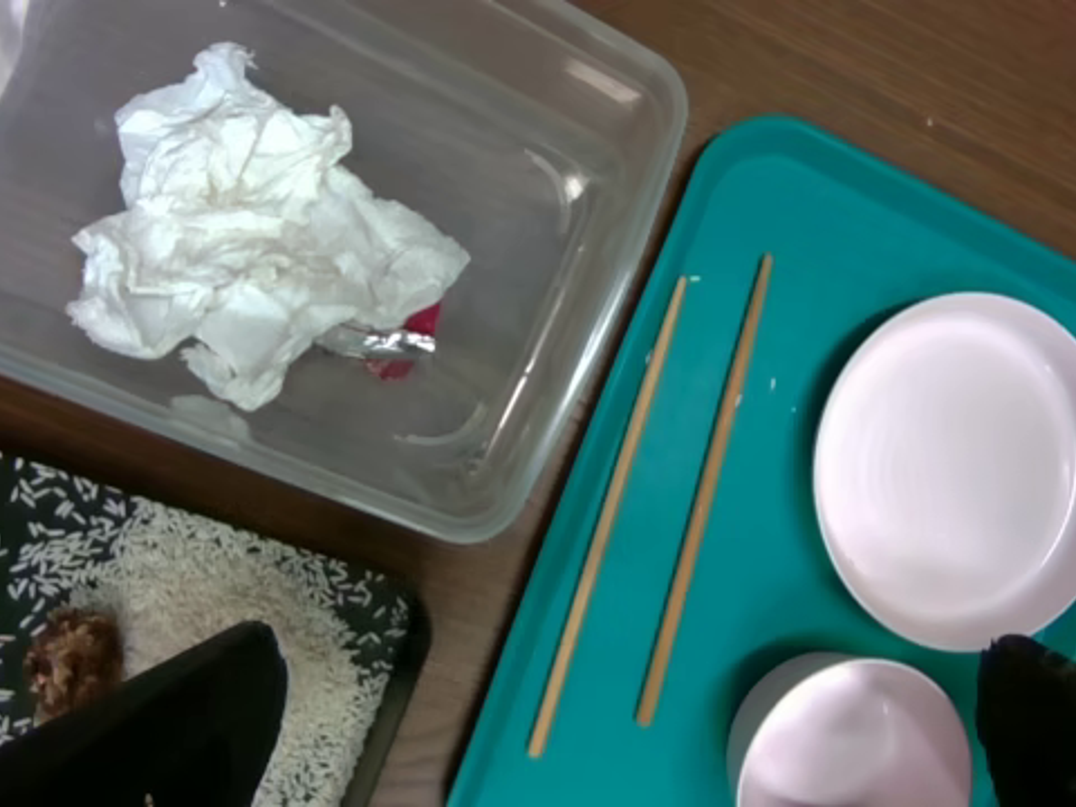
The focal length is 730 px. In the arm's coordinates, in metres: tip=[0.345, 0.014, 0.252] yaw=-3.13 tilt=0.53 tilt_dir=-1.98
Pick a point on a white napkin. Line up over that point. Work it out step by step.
White napkin: at (256, 254)
Where the gripper would land: (508, 493)
Offset right in the picture ≈ -0.096 m
Offset up in the picture ≈ 0.092 m
Picture right, in the arm's axes = (cos(yaw), sin(yaw)) = (cos(-3.13), sin(-3.13)) = (-1.000, -0.012)
Picture up, in the arm's axes = (-sin(yaw), cos(yaw)) = (0.012, -1.000)
Move = offset right * picture right + offset up * picture up = -0.096 * (-1.000, -0.012) + 0.092 * (0.012, -1.000) = (0.097, -0.091) m
Target = tip + move = (0.345, 0.014) + (0.097, -0.091) = (0.442, -0.077) m
Length of the move = sqrt(0.097^2 + (-0.091)^2) = 0.133 m
Lined up before moving (within 0.02 m)? 0.133 >= 0.02, so no
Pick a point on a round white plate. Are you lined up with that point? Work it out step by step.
Round white plate: at (969, 474)
Where the gripper would land: (508, 493)
Offset right in the picture ≈ 0.248 m
Offset up in the picture ≈ 0.005 m
Picture right, in the arm's axes = (cos(yaw), sin(yaw)) = (cos(-3.13), sin(-3.13)) = (-1.000, -0.012)
Picture up, in the arm's axes = (-sin(yaw), cos(yaw)) = (0.012, -1.000)
Move = offset right * picture right + offset up * picture up = 0.248 * (-1.000, -0.012) + 0.005 * (0.012, -1.000) = (-0.248, -0.008) m
Target = tip + move = (0.345, 0.014) + (-0.248, -0.008) = (0.097, 0.006) m
Length of the move = sqrt((-0.248)^2 + (-0.008)^2) = 0.248 m
Lined up (within 0.02 m)? 0.248 >= 0.02, so no
